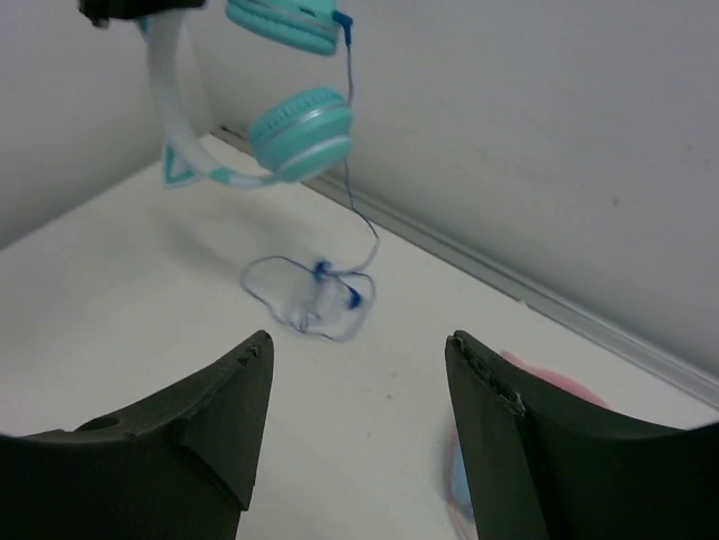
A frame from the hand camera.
> what's the side-to-side gap from the fingers to the teal ear cup at (x=300, y=137)
Use a full sentence.
The off-center distance of the teal ear cup at (x=300, y=137) from the gripper centerline is 4.3 centimeters to the left.
> What's the range from the camera to the teal ear cup at (x=300, y=137)? Use a full sentence.
The teal ear cup at (x=300, y=137) sits 32.3 centimeters from the camera.
